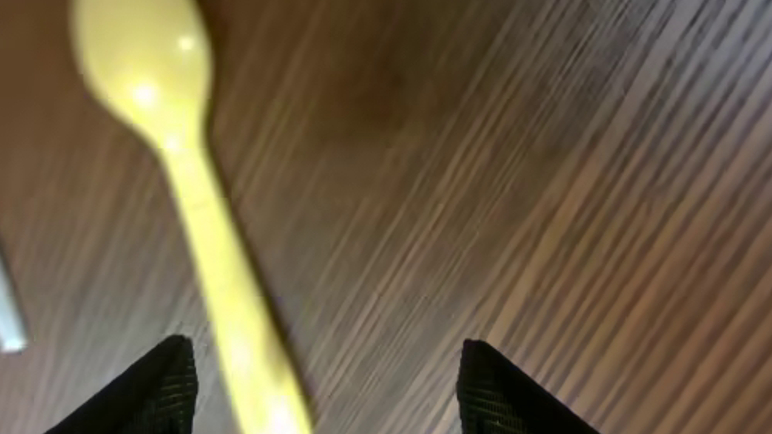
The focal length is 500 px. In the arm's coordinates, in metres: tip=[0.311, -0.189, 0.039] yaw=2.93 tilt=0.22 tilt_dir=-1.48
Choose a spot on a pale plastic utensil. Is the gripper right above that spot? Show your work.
Pale plastic utensil: pixel (139, 34)
Spot straight below the gripper: (338, 258)
Gap right in the picture ≈ -0.051 m
Gap up in the picture ≈ 0.063 m
Picture right, in the arm's axes = (cos(yaw), sin(yaw)) = (cos(2.93), sin(2.93)) = (-0.978, 0.210)
Picture up, in the arm's axes = (-sin(yaw), cos(yaw)) = (-0.210, -0.978)
Move = gap right × picture right + gap up × picture up = -0.051 × (-0.978, 0.210) + 0.063 × (-0.210, -0.978) = (0.037, -0.072) m
Goal = tip + move = (0.311, -0.189) + (0.037, -0.072) = (0.348, -0.261) m
Distance to move = √(0.037² + (-0.072)²) = 0.081 m
Lined up (within 0.02 m)? 0.081 ≥ 0.02, so no
